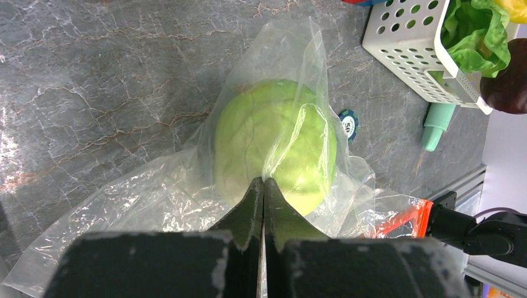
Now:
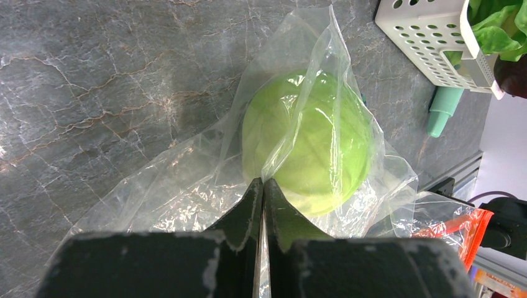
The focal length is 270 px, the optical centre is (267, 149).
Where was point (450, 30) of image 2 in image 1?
[429, 53]
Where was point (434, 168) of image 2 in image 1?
[434, 182]
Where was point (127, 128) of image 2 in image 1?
[136, 145]
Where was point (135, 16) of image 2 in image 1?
[145, 51]
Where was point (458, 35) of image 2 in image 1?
[436, 57]
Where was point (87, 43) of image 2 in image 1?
[105, 74]
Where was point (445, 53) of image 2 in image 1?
[430, 72]
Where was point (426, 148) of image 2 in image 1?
[423, 162]
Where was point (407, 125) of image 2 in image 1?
[402, 139]
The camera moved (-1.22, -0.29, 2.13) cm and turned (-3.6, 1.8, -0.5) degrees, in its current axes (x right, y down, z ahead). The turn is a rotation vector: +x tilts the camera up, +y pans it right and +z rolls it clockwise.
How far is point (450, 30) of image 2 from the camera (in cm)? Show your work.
Match in image 1: (429, 53)
Lens distortion: small
With the camera's turn undone = (429, 53) rotated by (3.6, -1.8, 0.5) degrees = (422, 37)
Disparity in x = 422 - 450 = -28 px
Pixels from centre = 422 - 267 = 155 px
Depth = (focal length * move right - pixels from centre * move ahead) / disparity = (270 * (-1.22) - 155 * 2.13) / (-28) = (-329.4 - 330.15) / (-28) = -659.55 / (-28) = 23.6 cm
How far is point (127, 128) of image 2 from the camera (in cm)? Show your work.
Match in image 1: (136, 145)
Lens distortion: small
With the camera's turn undone = (136, 145) rotated by (3.6, -1.8, 0.5) degrees = (125, 127)
Disparity in x = 125 - 127 = -2 px, too small to triangulate
Depth by eye: about 15.6 cm
